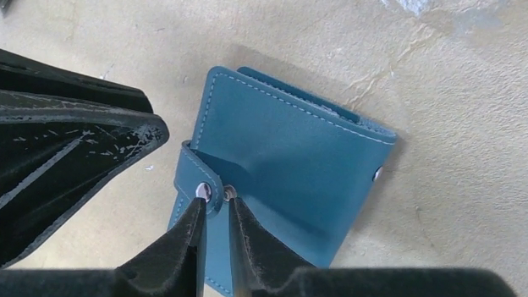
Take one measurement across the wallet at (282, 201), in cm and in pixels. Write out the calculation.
Physical span ≈ 8.1 cm
Edges: (179, 154), (347, 231)
Span in pixels = √((347 − 179)² + (231 − 154)²) = 185 px
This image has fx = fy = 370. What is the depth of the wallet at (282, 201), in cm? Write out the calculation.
Distance = focal length × physical span ÷ span in pixels = 370 × 8.1 ÷ 185 = 16.2 cm
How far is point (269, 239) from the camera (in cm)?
9.8
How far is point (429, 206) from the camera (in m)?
0.14
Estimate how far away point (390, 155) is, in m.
0.14
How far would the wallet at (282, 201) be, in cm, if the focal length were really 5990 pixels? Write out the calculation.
Distance = focal length × physical span ÷ span in pixels = 5990 × 8.1 ÷ 185 = 262.3 cm
